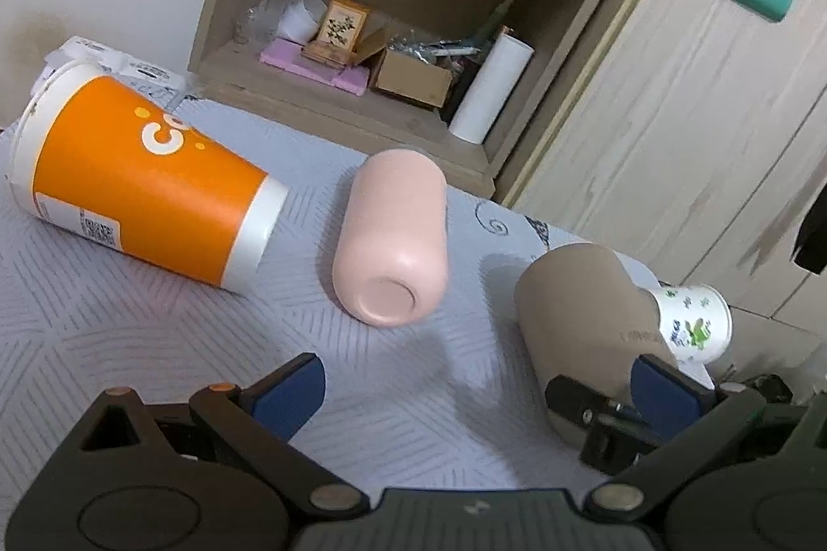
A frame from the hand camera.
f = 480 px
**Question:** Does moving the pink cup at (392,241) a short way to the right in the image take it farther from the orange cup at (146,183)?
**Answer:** yes

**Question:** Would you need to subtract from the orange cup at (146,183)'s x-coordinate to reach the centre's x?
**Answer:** no

